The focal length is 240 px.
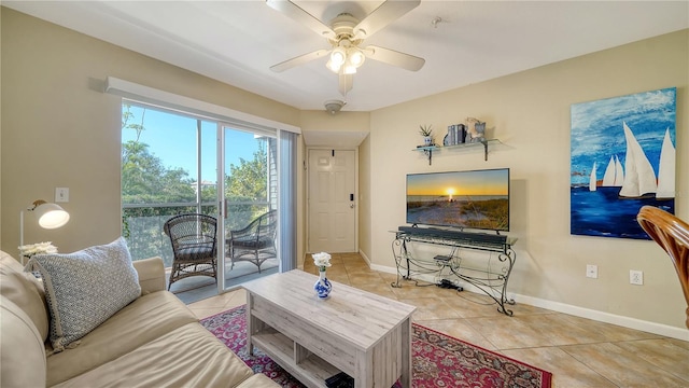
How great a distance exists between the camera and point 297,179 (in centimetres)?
371

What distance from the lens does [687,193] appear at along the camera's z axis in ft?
6.26

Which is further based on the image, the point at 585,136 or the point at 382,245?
the point at 382,245

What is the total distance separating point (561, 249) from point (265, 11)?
3.34 m

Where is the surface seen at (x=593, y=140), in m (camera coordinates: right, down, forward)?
(2.29, -0.49, 2.21)

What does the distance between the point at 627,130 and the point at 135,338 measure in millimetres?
3809

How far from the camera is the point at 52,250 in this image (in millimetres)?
1549

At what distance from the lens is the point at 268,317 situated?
162cm

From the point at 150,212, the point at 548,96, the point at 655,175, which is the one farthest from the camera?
the point at 150,212

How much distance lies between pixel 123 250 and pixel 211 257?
147 cm

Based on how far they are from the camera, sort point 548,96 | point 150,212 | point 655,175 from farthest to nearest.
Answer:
point 150,212
point 548,96
point 655,175

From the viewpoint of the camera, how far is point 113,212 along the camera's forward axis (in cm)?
210

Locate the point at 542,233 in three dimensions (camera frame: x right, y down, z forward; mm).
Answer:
(2031, 404, 2473)

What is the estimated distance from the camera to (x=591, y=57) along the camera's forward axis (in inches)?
88.1

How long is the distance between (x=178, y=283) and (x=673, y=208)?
16.9ft

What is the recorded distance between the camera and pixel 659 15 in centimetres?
176

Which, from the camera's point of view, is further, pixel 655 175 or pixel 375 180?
pixel 375 180

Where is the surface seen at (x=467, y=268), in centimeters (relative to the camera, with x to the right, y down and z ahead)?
(149, 90, 290)

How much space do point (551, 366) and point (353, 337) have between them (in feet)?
4.99

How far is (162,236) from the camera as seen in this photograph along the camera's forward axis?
3539 mm

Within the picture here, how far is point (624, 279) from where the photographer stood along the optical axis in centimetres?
212

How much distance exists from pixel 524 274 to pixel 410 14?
2719mm

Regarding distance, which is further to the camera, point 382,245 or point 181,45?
point 382,245
